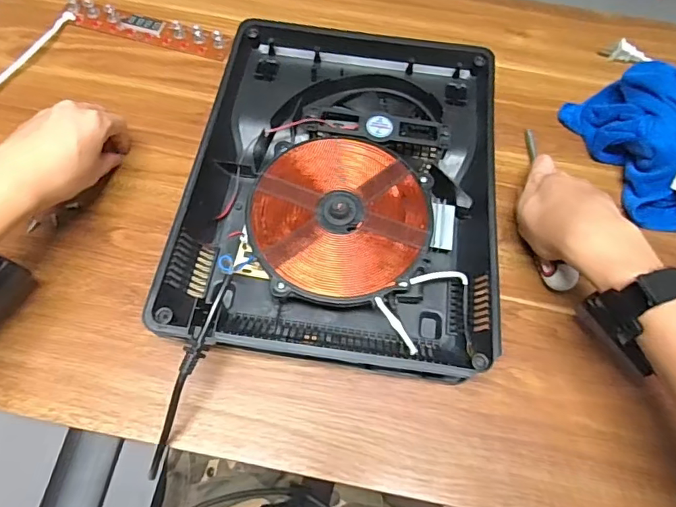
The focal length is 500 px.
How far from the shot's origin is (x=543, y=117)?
1.837ft

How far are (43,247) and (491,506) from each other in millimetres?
441

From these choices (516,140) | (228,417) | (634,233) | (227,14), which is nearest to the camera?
(634,233)

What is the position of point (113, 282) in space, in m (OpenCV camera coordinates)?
(-0.201, 0.025, 0.459)

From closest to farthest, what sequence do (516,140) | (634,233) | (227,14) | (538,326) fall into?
(634,233) < (538,326) < (516,140) < (227,14)

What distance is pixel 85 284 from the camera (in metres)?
0.457

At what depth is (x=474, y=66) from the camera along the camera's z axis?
0.526 meters

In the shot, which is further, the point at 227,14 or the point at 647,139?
the point at 227,14

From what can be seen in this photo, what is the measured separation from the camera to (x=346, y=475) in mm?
411

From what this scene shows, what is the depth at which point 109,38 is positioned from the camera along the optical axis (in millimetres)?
570

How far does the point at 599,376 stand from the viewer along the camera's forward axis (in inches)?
17.39

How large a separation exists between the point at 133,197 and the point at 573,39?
0.561m

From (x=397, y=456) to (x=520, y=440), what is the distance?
10.1 centimetres

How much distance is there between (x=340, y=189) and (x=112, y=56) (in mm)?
335

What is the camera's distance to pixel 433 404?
42.3 centimetres

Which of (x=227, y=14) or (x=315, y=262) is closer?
(x=315, y=262)

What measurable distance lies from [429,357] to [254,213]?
0.617 feet

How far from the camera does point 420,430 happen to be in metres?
0.416

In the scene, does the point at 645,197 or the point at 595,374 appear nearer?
the point at 595,374

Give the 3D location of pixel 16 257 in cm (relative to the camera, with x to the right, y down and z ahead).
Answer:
(-28.5, 0.2, 45.2)

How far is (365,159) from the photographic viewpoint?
0.452 metres

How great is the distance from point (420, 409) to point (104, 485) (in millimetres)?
293

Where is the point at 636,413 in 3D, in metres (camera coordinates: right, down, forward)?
(0.247, 0.130, 0.425)
